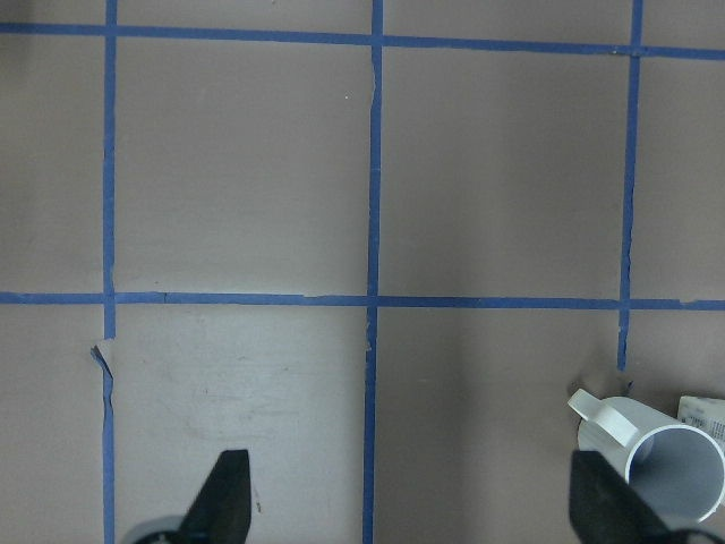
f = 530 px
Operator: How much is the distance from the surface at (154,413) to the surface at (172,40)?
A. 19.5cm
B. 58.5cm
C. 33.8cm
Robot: C
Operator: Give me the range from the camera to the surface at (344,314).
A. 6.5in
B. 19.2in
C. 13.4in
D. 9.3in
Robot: B
